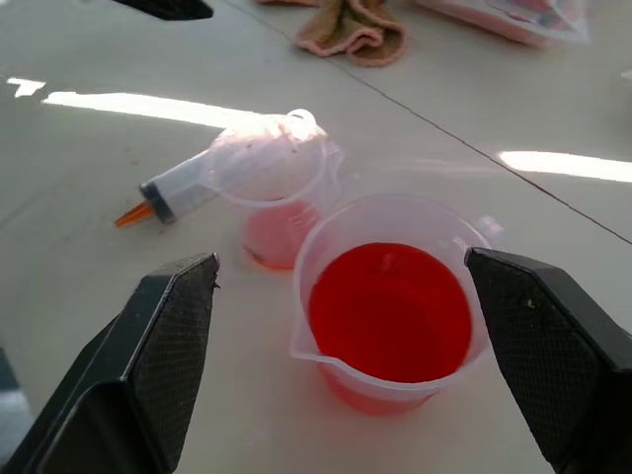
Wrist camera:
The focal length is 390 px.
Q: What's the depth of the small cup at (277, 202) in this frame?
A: Its depth is about 24.1cm.
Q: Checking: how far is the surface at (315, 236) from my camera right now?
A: 19.1cm from the camera.
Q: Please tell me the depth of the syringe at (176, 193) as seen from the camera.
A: Somewhere near 31.1cm.
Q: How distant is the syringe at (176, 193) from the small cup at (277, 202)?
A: Approximately 11.3cm.
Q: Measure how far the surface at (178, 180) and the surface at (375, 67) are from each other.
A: Just about 26.7cm.
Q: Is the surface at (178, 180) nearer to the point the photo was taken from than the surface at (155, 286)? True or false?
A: false
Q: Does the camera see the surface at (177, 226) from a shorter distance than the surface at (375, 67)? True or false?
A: true
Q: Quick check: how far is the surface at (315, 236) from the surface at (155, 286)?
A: That's roughly 12.3cm.
